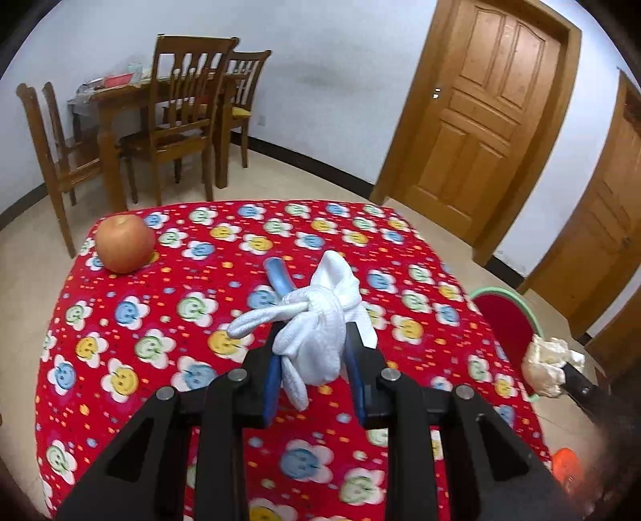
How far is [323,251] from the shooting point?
321 millimetres

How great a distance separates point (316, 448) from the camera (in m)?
0.151

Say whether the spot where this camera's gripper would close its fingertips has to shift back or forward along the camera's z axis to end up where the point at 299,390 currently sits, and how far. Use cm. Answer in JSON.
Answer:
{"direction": "back", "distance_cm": 3.4}

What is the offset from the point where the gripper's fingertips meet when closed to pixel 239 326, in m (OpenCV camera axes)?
(-0.033, -0.009, -0.032)

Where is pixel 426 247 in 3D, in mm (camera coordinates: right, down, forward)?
(185, -30, 391)

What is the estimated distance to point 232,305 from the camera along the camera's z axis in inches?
9.16

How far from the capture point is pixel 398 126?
52.70 inches

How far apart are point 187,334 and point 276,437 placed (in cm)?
11.9

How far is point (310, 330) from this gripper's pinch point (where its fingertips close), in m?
0.033

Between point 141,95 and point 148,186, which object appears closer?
point 141,95

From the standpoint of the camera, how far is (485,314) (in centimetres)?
42.3

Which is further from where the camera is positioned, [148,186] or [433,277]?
[148,186]

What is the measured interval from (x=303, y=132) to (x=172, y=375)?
1.915 metres

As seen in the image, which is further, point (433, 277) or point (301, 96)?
point (301, 96)

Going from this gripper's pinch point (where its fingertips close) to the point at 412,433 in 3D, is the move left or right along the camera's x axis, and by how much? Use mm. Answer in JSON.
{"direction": "right", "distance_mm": 25}

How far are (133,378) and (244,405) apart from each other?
0.545 feet

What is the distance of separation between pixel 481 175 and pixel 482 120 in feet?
1.311

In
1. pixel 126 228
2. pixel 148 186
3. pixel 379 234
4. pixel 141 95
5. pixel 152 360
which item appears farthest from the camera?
pixel 148 186

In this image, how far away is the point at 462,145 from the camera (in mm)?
1351

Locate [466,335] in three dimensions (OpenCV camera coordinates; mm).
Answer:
(188, 89, 262)

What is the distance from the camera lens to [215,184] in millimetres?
1456

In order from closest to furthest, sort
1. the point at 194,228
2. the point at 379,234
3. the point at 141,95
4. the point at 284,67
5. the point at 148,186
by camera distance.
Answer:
the point at 194,228 → the point at 379,234 → the point at 141,95 → the point at 148,186 → the point at 284,67

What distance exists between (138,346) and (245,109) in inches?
67.23

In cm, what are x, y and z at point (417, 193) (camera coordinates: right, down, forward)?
(76.0, -54.7, 172.0)

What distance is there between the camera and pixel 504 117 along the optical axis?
1.061m

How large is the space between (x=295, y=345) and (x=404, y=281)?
0.833ft

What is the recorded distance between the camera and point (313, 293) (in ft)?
0.352
